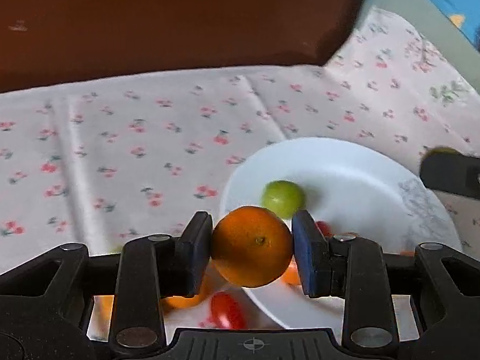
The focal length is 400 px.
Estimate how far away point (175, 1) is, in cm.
36.5
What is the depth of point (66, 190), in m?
0.279
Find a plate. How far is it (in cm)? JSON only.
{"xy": [357, 190], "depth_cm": 34.4}
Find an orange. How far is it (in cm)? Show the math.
Position in the image: (253, 243)
Edge pixels: (219, 222), (282, 272)
Size in the image = sqrt((282 - 219)**2 + (272 - 222)**2) = 80 px
Real size ~ 2.9 cm
Distance from the camera = focal length * real size / size in the image = 400 * 2.9 / 80 = 14.5 cm
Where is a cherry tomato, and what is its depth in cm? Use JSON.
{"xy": [226, 313], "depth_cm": 22.2}
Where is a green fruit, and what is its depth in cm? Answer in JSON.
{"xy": [282, 197], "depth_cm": 28.8}
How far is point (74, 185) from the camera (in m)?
0.284
